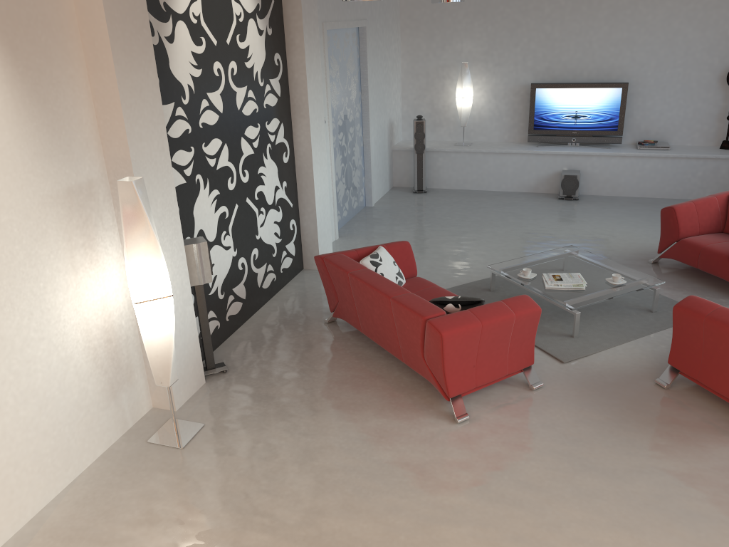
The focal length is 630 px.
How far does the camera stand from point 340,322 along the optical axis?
5.81 m

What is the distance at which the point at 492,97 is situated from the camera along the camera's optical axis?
9.90 meters

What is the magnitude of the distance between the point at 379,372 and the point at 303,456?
1124mm

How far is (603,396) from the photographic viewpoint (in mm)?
4544

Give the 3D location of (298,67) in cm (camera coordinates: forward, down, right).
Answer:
(624, -204, -65)

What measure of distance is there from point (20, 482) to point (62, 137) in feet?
6.42

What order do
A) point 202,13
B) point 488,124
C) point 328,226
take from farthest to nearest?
point 488,124
point 328,226
point 202,13

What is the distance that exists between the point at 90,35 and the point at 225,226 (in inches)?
80.5

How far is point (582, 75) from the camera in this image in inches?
369

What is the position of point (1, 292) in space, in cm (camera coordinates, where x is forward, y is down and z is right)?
(331, 10, -190)

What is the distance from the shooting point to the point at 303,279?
268 inches

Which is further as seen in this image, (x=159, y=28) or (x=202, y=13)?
(x=202, y=13)

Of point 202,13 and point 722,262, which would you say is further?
point 722,262

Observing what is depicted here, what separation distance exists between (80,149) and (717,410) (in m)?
4.47

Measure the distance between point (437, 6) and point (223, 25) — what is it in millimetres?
5481

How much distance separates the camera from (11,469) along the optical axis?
11.4 feet

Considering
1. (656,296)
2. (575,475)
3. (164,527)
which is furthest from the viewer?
(656,296)

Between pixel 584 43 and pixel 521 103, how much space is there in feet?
3.97

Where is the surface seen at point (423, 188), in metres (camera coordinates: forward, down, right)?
(9.85, -1.33, 0.92)

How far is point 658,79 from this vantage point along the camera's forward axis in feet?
29.8

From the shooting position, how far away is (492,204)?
914cm

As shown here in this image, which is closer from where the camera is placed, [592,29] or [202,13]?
[202,13]

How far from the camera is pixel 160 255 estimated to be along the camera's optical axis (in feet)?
12.4
